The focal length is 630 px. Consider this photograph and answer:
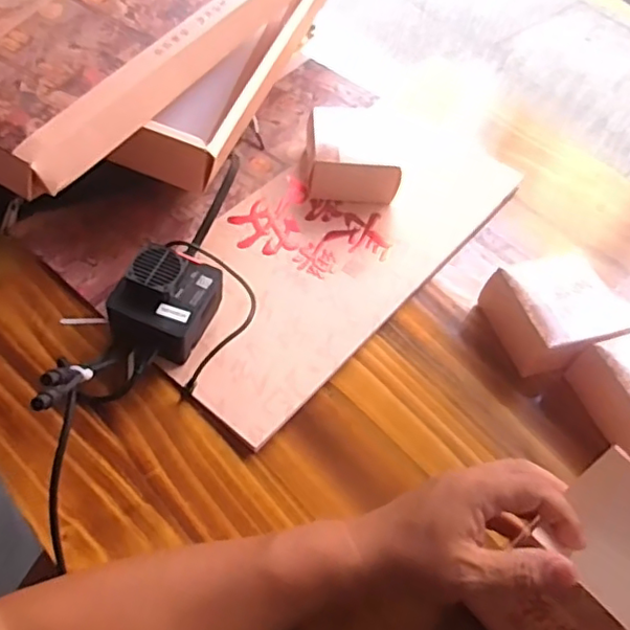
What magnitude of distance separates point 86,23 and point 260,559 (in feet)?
1.546

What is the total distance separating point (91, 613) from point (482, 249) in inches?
19.10

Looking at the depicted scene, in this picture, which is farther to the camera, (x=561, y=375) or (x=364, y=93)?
(x=364, y=93)

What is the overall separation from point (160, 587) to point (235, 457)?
5.43 inches

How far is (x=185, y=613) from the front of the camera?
0.359 m

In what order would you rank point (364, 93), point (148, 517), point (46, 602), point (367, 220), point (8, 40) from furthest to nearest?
1. point (364, 93)
2. point (367, 220)
3. point (8, 40)
4. point (148, 517)
5. point (46, 602)

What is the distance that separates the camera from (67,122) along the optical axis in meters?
0.490

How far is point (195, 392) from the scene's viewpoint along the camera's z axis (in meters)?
0.506

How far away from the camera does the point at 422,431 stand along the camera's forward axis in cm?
51.5

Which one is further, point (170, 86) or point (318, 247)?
point (318, 247)

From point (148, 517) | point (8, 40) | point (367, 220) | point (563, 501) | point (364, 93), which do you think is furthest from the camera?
point (364, 93)

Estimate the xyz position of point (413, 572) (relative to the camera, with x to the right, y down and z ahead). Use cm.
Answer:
(5.6, 14.9, 37.2)

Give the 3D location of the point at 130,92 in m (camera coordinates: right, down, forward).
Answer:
(-0.158, -0.188, 0.523)

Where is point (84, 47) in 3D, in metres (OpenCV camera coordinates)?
(-0.201, -0.232, 0.532)

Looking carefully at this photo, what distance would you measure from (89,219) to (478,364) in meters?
0.394

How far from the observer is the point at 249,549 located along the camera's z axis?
1.249 ft

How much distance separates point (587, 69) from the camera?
2.428 metres

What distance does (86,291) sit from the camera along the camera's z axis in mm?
553

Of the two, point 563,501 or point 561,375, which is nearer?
point 563,501

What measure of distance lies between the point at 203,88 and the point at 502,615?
0.502 m

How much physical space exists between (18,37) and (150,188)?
176 millimetres

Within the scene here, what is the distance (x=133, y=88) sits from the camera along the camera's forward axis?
1.723ft

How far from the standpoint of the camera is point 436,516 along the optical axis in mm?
374
